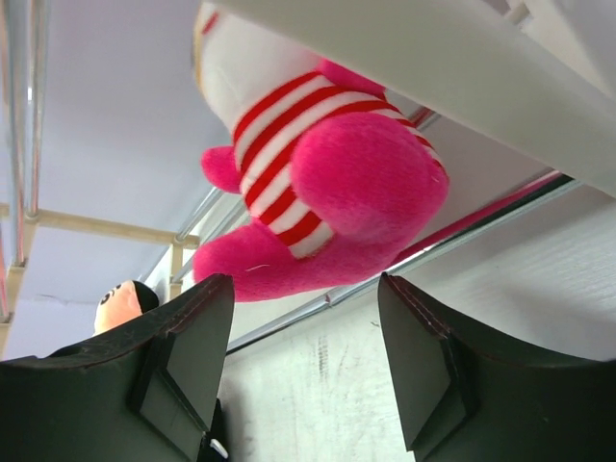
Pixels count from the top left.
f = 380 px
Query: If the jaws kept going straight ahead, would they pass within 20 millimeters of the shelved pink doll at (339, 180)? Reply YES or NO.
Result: NO
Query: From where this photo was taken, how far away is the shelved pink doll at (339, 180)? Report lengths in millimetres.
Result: 114
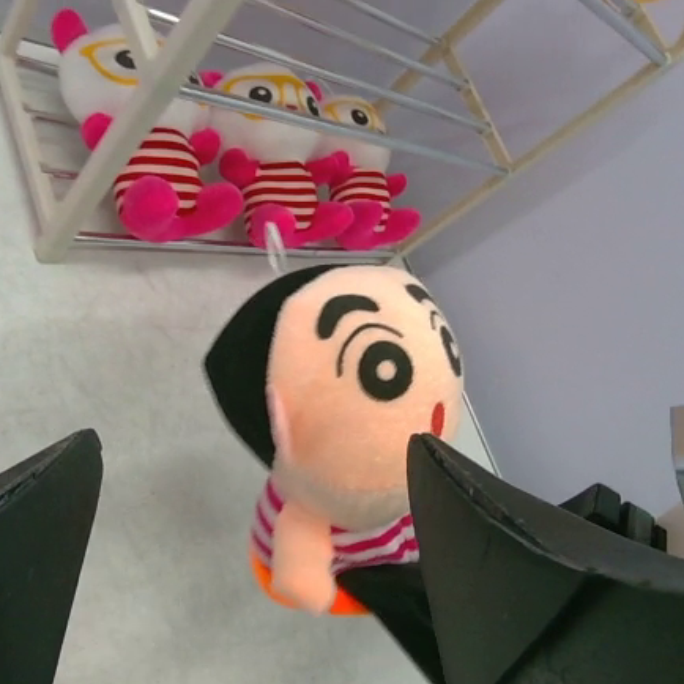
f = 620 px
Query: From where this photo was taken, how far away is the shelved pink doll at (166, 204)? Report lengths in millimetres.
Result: 459
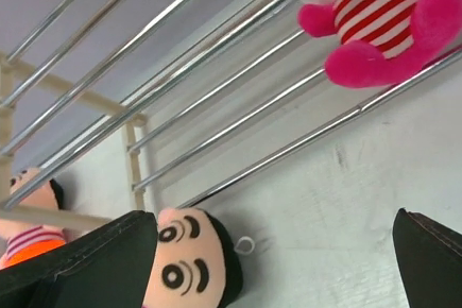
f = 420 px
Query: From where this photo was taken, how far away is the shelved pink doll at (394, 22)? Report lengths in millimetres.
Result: 324
